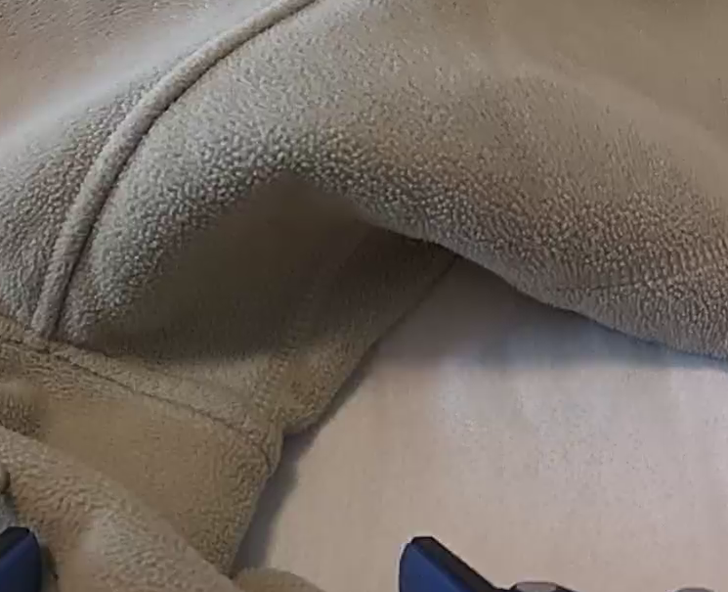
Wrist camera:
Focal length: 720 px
[request] Which would the camera see as farther away: the spot at (523, 208) or the spot at (238, 0)?
[reply] spot at (238, 0)
[request] Range to the bed at (577, 456) in inches? Number only.
[reply] 7.7
[request] In this picture, how far from the camera is the spot at (451, 414) in inches? Number only.
[reply] 8.1
